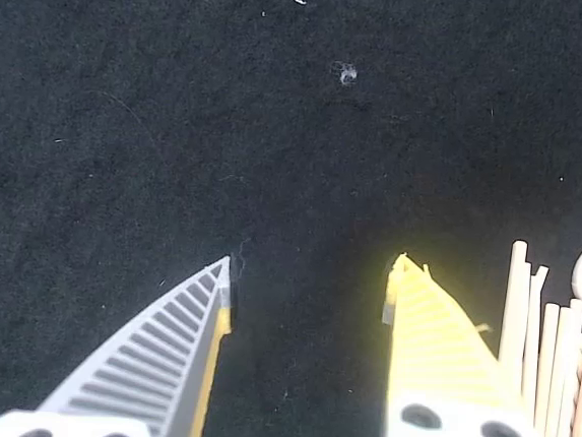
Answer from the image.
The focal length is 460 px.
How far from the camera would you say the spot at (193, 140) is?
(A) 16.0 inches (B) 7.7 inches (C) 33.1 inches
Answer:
B
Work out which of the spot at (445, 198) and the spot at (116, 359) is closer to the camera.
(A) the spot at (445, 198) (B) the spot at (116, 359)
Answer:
B
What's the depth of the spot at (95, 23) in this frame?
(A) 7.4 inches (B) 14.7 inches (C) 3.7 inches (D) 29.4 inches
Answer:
A
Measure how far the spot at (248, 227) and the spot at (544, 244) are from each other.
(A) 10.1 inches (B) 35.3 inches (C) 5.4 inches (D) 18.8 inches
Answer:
C
